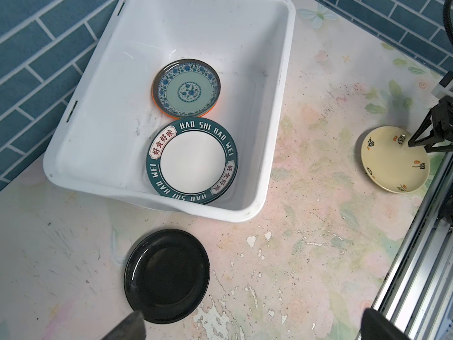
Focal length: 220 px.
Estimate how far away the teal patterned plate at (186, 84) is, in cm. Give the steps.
True size: about 14.8 cm
Opposite edges: (152, 91), (220, 85)
Size in the image = sqrt((220 - 152)^2 + (91 - 85)^2) = 68 px
Distance from the camera = focal length * true size / size in the image = 220 * 14.8 / 68 = 47.9 cm
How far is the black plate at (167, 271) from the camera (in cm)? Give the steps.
True size: about 14.9 cm
Opposite edges: (135, 247), (198, 304)
Size in the image = sqrt((198 - 135)^2 + (304 - 247)^2) = 85 px
Distance from the camera = focal length * true size / size in the image = 220 * 14.9 / 85 = 38.6 cm
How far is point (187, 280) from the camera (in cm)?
40.1
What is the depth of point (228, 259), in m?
0.423
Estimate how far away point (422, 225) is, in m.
0.464
